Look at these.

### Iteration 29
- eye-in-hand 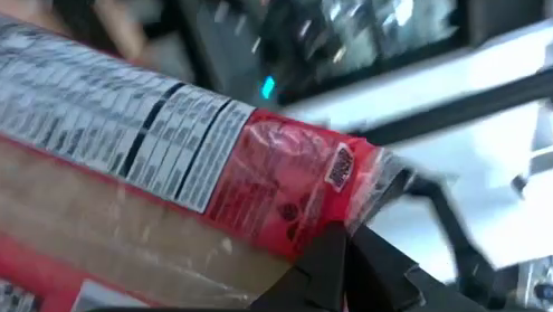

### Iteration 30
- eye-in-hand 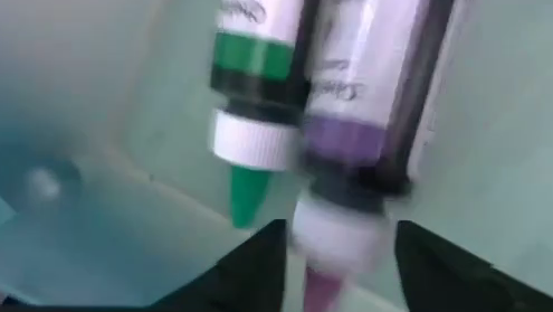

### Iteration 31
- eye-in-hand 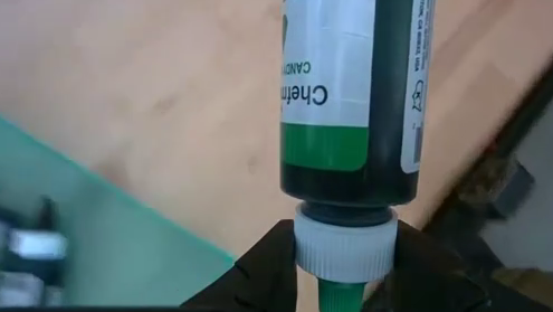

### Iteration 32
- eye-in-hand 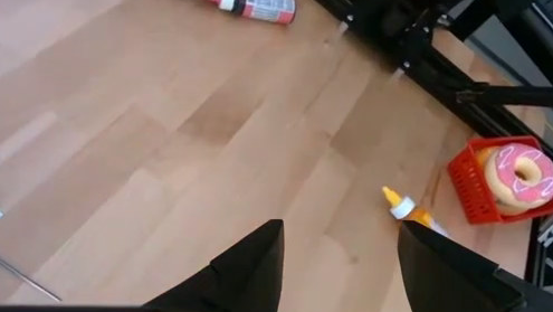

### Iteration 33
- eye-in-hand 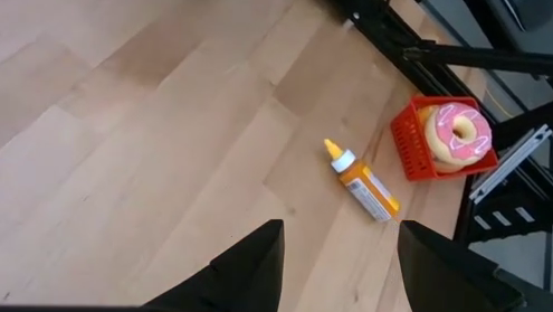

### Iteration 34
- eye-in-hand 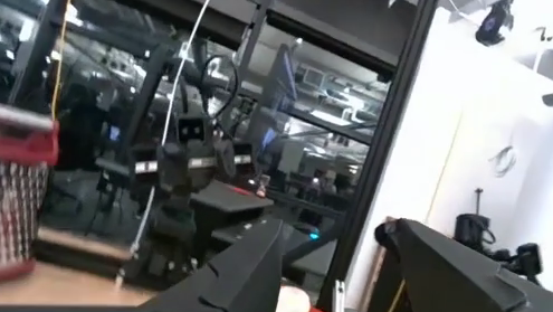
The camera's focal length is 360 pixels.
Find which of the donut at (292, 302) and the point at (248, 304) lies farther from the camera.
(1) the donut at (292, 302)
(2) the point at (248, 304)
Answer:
(1)
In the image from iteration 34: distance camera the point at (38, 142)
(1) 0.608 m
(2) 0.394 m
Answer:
(1)
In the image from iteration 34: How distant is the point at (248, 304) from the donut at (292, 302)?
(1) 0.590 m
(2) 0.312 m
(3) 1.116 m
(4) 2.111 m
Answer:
(1)
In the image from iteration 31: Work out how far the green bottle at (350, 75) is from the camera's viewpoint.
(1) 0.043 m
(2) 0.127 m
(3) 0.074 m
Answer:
(3)
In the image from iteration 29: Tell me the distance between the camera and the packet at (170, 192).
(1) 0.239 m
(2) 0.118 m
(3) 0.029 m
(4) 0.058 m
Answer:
(2)
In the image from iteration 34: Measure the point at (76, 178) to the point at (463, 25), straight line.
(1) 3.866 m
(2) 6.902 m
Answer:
(1)
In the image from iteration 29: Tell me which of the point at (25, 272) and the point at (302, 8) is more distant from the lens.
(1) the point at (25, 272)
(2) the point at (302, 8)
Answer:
(2)
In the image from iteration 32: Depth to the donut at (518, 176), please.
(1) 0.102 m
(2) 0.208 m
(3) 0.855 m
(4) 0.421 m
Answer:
(4)
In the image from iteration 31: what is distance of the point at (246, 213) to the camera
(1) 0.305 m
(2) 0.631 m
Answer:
(1)
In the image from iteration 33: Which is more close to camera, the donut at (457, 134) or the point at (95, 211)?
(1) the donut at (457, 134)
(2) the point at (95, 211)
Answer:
(2)
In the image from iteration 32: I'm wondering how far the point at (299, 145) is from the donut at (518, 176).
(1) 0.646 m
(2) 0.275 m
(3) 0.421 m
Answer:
(2)
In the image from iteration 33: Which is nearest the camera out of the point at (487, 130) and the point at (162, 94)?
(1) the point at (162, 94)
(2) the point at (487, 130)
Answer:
(1)
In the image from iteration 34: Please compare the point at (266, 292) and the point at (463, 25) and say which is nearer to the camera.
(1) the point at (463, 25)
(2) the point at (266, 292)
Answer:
(2)
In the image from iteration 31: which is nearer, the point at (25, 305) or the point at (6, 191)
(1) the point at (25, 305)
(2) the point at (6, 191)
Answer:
(1)
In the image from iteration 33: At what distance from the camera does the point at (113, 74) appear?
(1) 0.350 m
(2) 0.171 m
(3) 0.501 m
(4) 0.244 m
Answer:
(1)
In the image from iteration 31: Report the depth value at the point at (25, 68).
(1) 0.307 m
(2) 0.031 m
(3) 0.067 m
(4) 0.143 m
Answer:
(1)
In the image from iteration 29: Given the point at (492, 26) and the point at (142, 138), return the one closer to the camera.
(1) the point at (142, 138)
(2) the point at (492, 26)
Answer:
(1)
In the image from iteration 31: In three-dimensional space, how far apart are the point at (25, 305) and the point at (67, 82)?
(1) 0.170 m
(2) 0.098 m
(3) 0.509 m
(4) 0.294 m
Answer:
(1)
